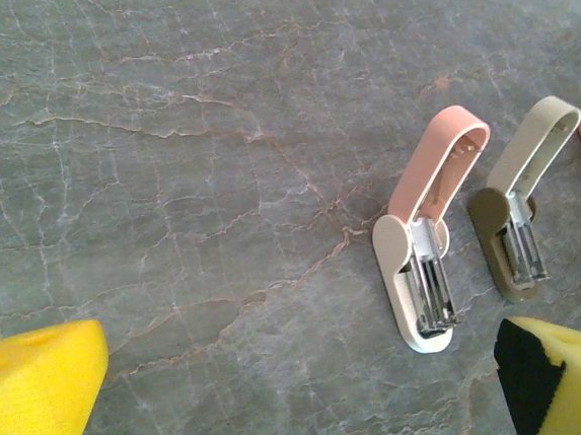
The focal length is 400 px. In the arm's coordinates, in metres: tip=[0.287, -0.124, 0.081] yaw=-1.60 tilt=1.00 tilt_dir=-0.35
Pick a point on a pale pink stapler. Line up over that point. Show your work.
Pale pink stapler: at (411, 237)
Going straight down, the gripper lands at: (219, 362)
Offset right in the image ≈ 0.078 m
Offset up in the image ≈ 0.054 m
Image right, in the arm's axes = (cos(yaw), sin(yaw)) = (cos(-1.60), sin(-1.60)) = (-0.029, -1.000)
Image up, in the arm's axes = (-sin(yaw), cos(yaw)) = (1.000, -0.029)
Move = offset right * image right + offset up * image up = 0.078 * (-0.029, -1.000) + 0.054 * (1.000, -0.029) = (0.052, -0.080) m
Goal = tip + move = (0.287, -0.124) + (0.052, -0.080) = (0.339, -0.204) m
Distance to move = sqrt(0.052^2 + (-0.080)^2) = 0.095 m
Lined up already (within 0.02 m)? 0.095 >= 0.02, so no
